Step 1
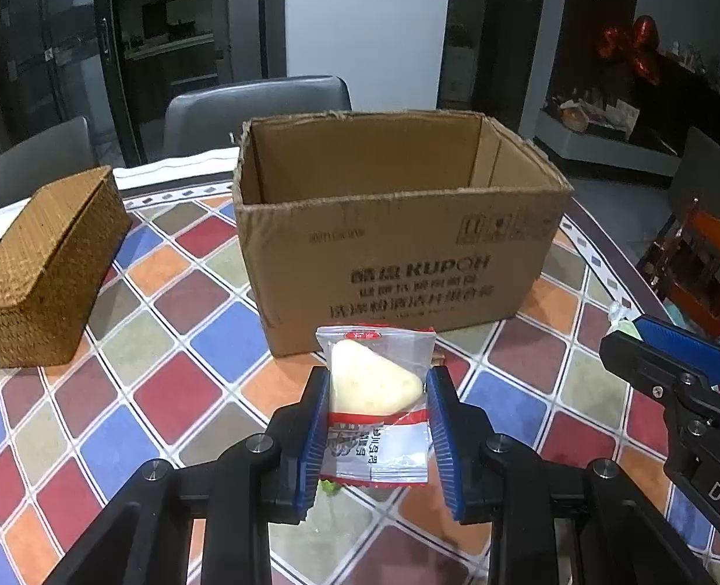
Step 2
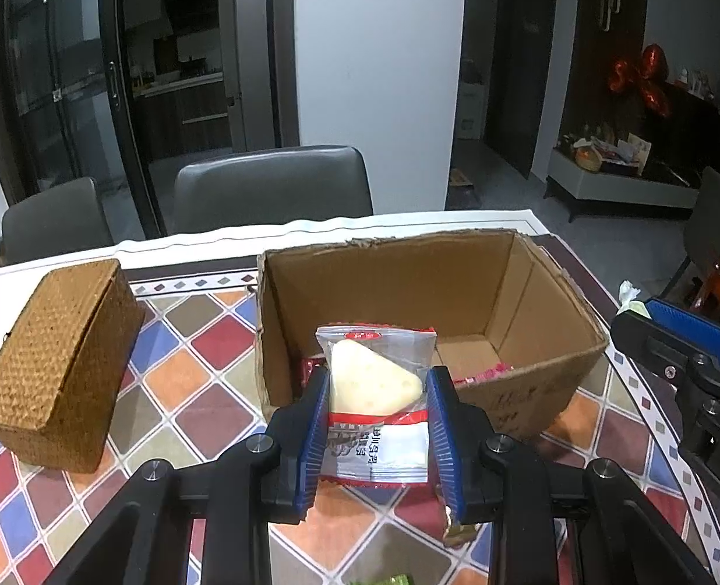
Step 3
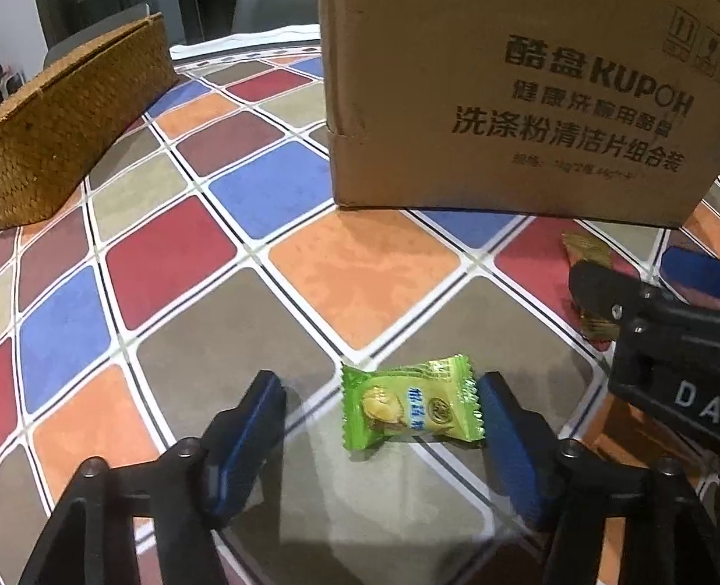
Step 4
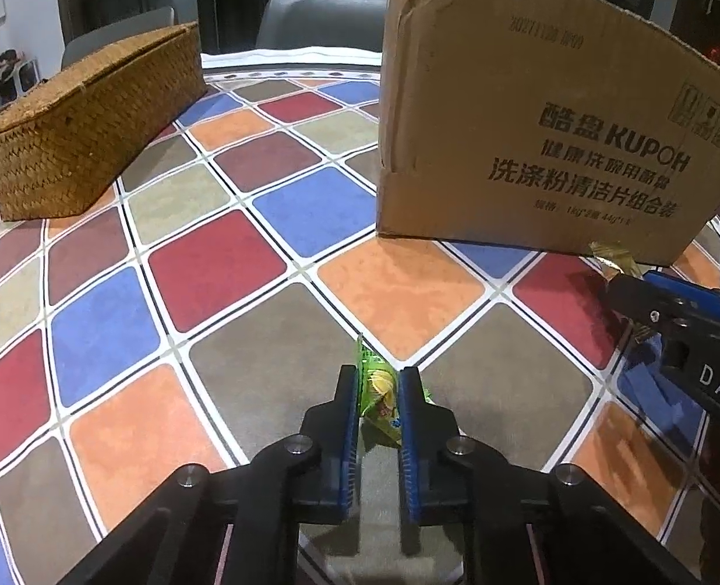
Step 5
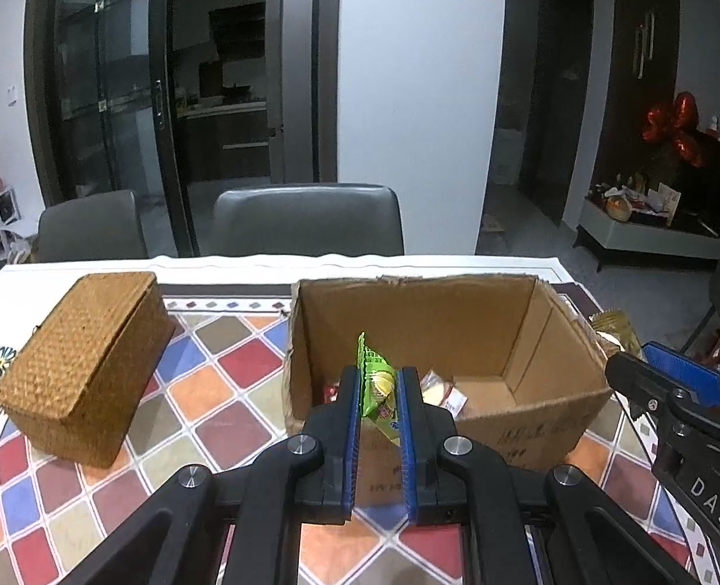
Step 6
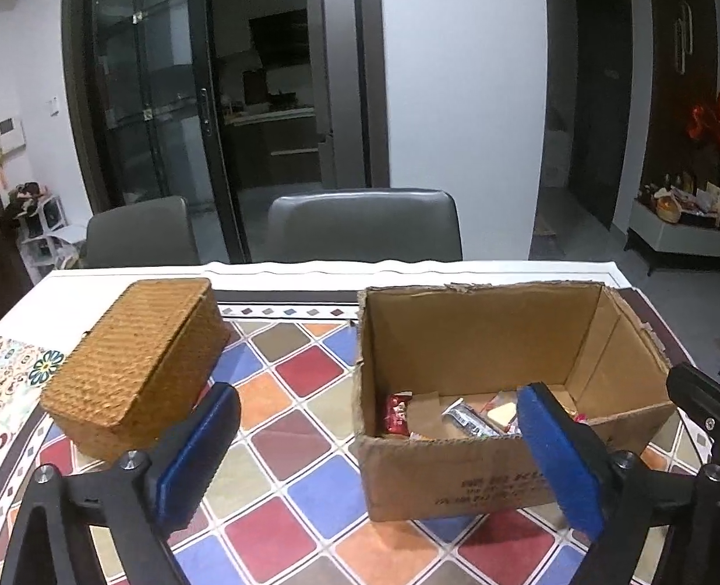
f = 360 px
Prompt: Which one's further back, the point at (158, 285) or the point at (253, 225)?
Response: the point at (253, 225)

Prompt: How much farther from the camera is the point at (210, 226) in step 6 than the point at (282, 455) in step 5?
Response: 157.4 centimetres

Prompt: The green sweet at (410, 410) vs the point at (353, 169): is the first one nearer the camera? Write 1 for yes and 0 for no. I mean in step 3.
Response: 1

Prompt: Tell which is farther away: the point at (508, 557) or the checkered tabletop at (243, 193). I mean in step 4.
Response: the checkered tabletop at (243, 193)

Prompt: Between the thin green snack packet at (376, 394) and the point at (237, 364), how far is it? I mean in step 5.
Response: 35.3 centimetres

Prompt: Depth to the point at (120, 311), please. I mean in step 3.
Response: 14.5 centimetres

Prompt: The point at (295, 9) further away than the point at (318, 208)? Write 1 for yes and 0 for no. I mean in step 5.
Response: 1

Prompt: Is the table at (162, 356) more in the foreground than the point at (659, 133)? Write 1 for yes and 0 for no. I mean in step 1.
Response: 1

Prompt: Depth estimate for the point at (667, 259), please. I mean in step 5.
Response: 202.3 centimetres

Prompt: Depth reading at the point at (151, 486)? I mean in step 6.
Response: 6.3 centimetres

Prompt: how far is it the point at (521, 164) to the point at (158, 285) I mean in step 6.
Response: 126.0 centimetres

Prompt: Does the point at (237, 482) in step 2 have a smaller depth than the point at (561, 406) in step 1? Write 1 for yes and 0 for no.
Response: 1

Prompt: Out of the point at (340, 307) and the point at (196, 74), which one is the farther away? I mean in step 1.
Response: the point at (196, 74)

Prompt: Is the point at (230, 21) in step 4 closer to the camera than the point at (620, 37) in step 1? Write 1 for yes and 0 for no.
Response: 0

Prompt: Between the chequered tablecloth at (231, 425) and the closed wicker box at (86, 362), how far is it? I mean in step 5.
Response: 17.5 centimetres

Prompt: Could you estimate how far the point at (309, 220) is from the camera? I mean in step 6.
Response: 66.9 centimetres

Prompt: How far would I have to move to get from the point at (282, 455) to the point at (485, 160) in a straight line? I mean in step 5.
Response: 141.1 centimetres

